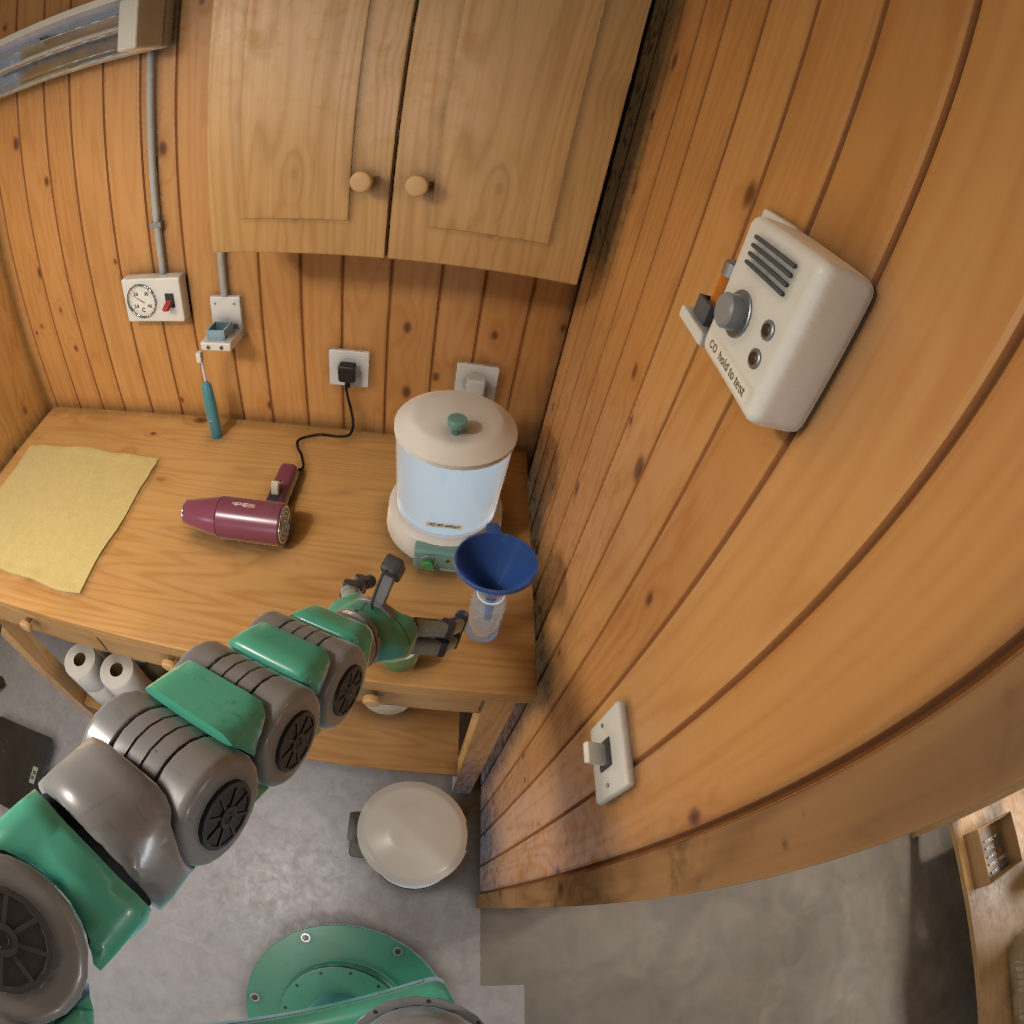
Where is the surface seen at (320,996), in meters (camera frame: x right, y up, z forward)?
(-0.460, -1.163, 0.797)

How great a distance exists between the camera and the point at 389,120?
51.7 centimetres

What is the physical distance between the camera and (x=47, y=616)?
64.0cm

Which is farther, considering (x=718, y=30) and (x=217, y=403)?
(x=217, y=403)

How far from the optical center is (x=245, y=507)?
80.2cm

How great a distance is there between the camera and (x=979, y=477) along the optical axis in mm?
141

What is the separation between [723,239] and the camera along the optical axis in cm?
35.8

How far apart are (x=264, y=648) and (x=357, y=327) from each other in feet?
2.500

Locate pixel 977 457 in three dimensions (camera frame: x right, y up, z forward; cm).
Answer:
(17.9, 2.1, 14.2)

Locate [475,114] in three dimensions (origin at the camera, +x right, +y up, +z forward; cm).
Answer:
(-4.6, 49.7, 51.6)

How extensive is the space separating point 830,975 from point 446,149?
93.12 inches

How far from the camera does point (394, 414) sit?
1079mm

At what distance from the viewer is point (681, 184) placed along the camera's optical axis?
0.439 metres

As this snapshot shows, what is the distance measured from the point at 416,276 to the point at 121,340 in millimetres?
702

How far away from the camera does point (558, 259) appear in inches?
26.41

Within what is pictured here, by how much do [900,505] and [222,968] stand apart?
1693 mm

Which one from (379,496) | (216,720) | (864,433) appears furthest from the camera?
(379,496)

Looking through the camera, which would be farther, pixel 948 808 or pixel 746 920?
pixel 746 920

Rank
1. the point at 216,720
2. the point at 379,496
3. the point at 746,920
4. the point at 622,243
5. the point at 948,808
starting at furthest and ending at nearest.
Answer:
the point at 746,920, the point at 379,496, the point at 622,243, the point at 216,720, the point at 948,808

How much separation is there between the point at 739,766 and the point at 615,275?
61.7 centimetres

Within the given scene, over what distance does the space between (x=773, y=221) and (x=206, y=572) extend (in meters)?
0.908

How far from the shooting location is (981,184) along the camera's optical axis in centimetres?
12.0
